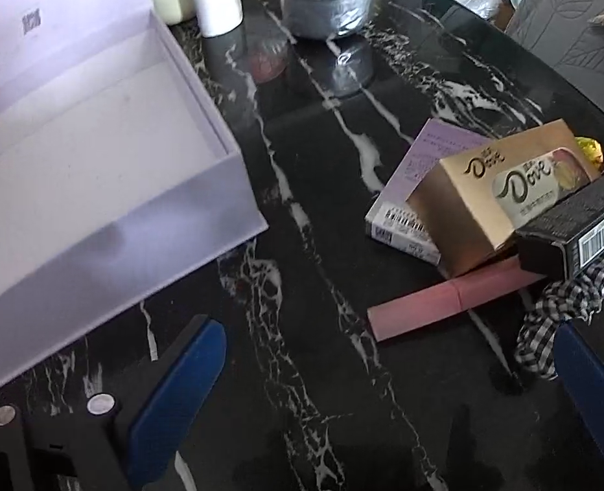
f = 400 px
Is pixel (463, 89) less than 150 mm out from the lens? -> Nope
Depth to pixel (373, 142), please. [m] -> Close to 0.244 m.
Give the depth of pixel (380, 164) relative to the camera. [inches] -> Depth: 9.2 in.
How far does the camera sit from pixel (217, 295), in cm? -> It's about 20.0 cm away.
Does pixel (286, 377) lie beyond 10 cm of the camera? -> Yep
